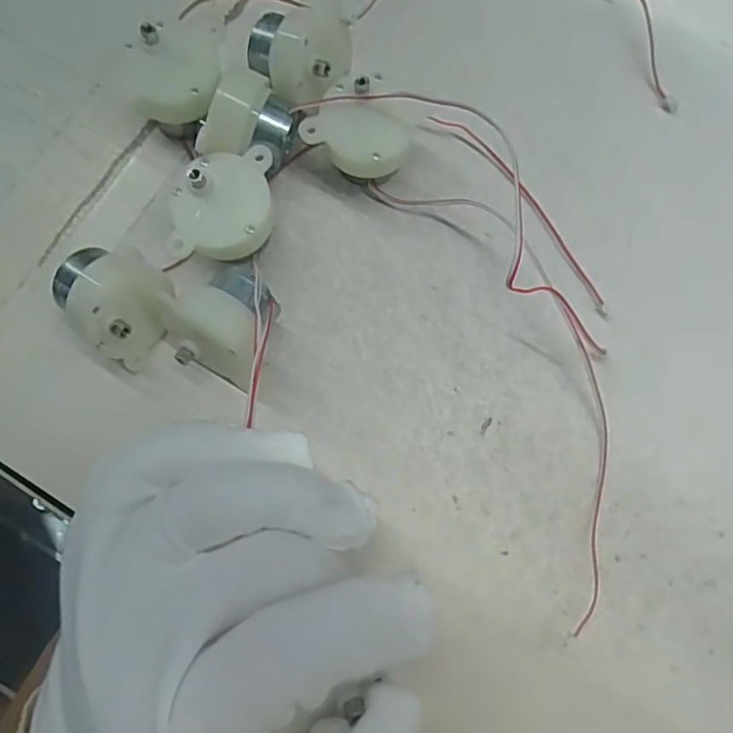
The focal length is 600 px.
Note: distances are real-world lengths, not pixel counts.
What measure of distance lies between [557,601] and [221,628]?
0.355ft

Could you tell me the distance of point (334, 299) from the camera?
210mm

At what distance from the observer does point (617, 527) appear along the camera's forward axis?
0.197 m

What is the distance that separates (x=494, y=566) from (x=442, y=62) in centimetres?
18.1

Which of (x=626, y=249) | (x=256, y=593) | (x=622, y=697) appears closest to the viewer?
(x=256, y=593)

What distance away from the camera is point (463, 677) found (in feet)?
0.606

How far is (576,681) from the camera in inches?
7.31

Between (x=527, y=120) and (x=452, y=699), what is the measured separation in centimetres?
19.9

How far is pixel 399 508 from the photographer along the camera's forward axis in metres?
0.196

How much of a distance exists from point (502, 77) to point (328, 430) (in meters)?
0.147

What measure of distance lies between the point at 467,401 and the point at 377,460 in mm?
37

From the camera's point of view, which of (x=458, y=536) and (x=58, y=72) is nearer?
(x=458, y=536)

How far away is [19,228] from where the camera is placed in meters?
0.211

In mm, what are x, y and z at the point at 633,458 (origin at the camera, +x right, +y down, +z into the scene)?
(90, 31, 201)

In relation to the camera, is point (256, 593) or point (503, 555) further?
point (503, 555)

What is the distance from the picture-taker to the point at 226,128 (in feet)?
0.628

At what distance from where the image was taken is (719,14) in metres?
0.235

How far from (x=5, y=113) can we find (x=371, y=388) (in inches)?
6.63

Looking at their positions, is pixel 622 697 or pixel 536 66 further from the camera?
pixel 536 66

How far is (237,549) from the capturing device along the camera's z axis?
15.3cm

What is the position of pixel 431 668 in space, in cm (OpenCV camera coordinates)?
(2.0, 9.3, 18.3)

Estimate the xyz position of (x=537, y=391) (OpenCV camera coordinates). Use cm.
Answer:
(5.9, 0.9, 20.5)

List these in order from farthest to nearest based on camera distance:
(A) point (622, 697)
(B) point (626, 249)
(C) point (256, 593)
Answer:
(B) point (626, 249) > (A) point (622, 697) > (C) point (256, 593)
